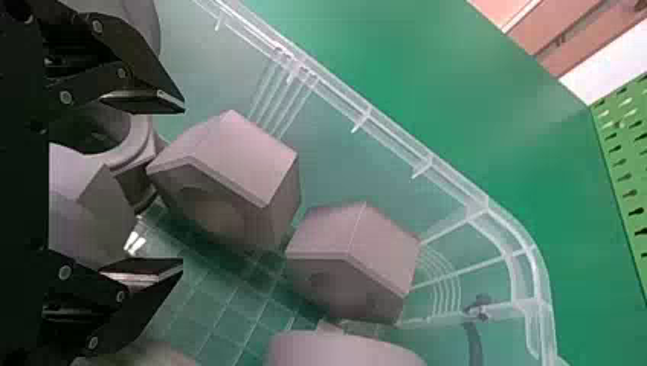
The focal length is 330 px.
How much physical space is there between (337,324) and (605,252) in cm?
55.1

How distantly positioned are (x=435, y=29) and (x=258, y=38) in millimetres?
613

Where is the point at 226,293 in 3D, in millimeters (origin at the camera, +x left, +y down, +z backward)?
(73, 79, -242)

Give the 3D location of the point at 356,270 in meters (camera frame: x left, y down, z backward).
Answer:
(-0.019, 0.052, -0.201)

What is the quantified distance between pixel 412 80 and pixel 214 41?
413 mm

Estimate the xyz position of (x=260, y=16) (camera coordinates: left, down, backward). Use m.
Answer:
(0.087, -0.228, -0.439)

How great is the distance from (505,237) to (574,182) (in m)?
0.57

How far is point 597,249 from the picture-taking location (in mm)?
553

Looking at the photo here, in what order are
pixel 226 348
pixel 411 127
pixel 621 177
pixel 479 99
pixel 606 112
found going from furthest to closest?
pixel 606 112 > pixel 621 177 > pixel 479 99 > pixel 411 127 > pixel 226 348

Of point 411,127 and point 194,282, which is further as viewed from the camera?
point 411,127

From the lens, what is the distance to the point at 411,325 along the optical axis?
0.27m

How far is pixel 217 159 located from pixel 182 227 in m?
0.09

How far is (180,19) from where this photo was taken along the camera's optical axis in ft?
0.62

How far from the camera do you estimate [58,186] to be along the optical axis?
15.3 centimetres

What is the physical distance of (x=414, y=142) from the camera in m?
0.20

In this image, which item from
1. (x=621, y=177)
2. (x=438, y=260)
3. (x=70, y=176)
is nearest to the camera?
(x=70, y=176)

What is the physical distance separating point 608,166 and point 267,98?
87.8 cm

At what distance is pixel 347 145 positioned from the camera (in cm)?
20.9

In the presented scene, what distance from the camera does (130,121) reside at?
226mm

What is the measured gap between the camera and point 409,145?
0.649 feet

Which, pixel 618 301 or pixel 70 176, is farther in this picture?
pixel 618 301

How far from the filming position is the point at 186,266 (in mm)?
238

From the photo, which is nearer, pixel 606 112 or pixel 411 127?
pixel 411 127
